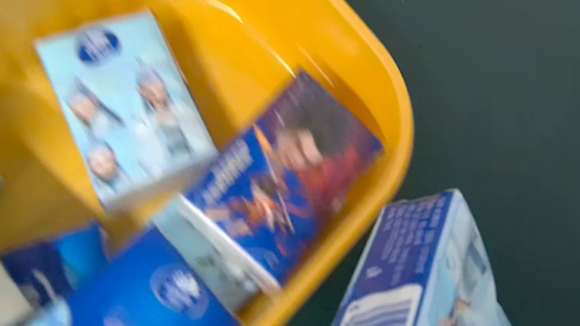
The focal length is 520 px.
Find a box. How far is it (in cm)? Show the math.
Position in the image: (141, 134)
Endpoints: (94, 23), (162, 187)
Span in the image = √((162 - 94)² + (187 - 23)²) = 178 px
Actual span ≈ 8.0 cm
Distance = focal length × actual span / span in the image = 520 × 8.0 / 178 = 23.4 cm
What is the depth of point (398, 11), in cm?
34.0
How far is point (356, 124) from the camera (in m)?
0.244
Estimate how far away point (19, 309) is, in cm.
18.2
